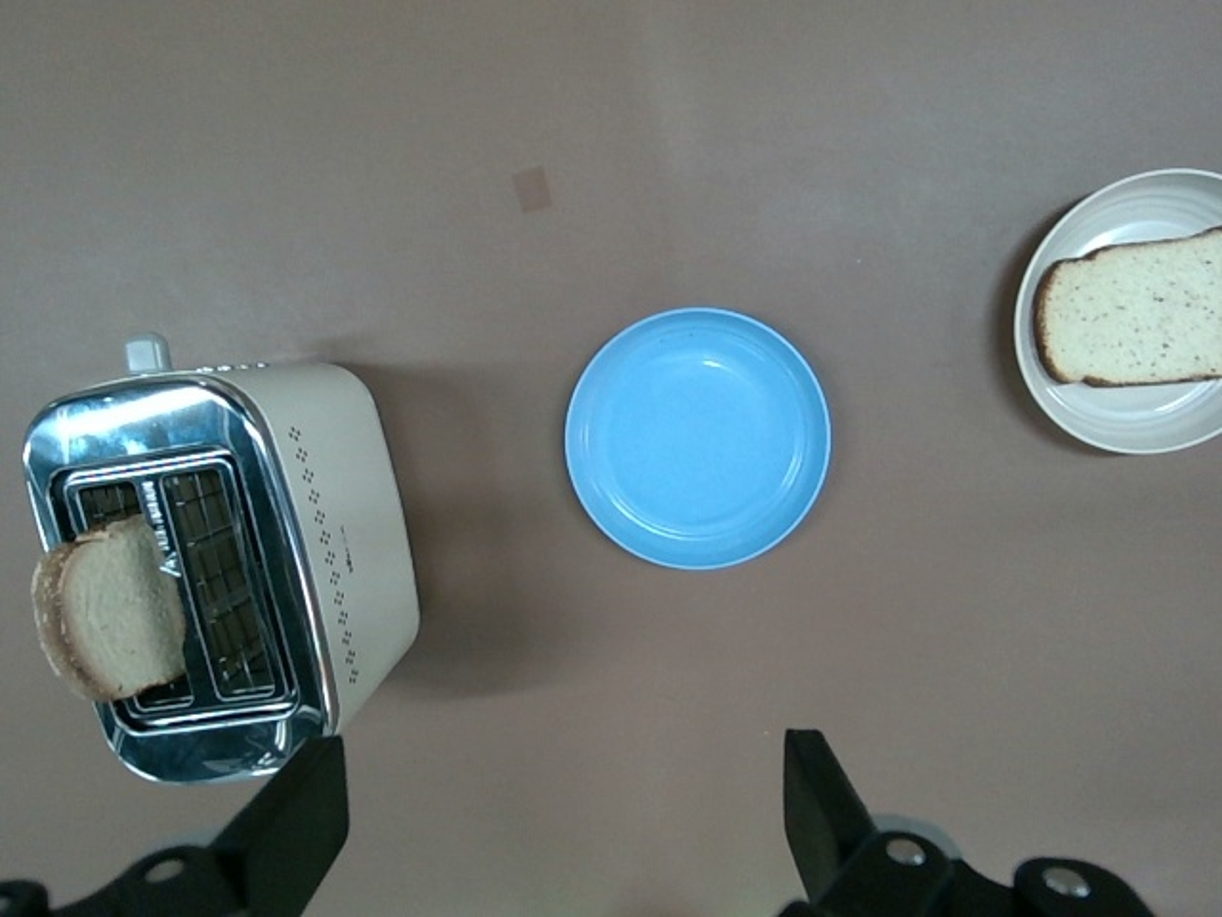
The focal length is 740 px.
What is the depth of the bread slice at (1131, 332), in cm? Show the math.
Actual size ~ 10.1 cm
Edges: (1125, 244), (1135, 385)
Apparent size = sqrt((1135 - 1125)**2 + (385 - 244)**2) = 141 px
Distance = focal length * actual size / apparent size = 740 * 10.1 / 141 = 53.0 cm
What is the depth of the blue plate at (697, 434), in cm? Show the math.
Actual size ~ 19.9 cm
Edges: (566, 438), (829, 438)
Apparent size = 829 - 566 = 263 px
Distance = focal length * actual size / apparent size = 740 * 19.9 / 263 = 56.0 cm
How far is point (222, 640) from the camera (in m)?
0.452
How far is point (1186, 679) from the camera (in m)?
0.593
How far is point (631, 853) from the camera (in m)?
0.651
